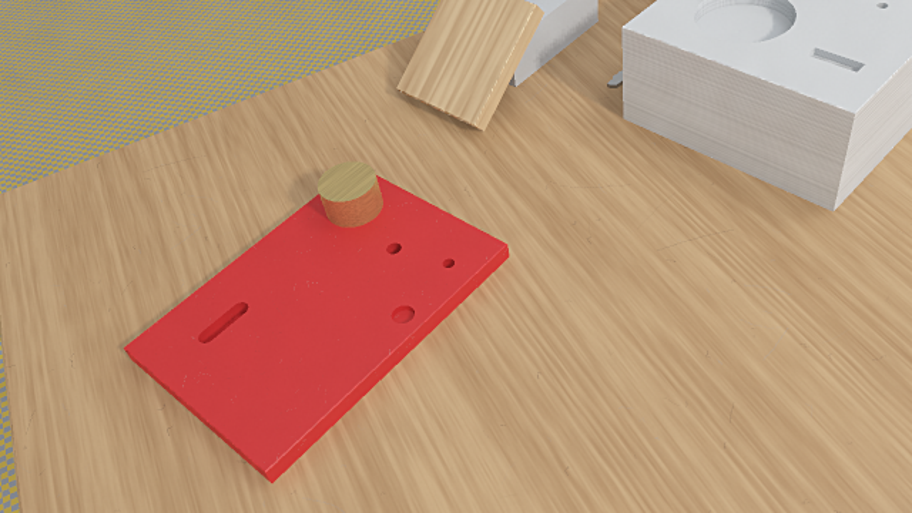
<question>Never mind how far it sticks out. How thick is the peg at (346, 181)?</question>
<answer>3.2 centimeters</answer>
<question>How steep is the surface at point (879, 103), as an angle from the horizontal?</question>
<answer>90°</answer>
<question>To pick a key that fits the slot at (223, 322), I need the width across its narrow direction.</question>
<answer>0.9 centimeters</answer>
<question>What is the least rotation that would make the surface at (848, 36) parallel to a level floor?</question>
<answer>0°</answer>
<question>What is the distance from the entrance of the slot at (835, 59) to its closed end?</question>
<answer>0.4 centimeters</answer>
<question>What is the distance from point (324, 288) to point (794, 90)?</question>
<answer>24.8 centimeters</answer>
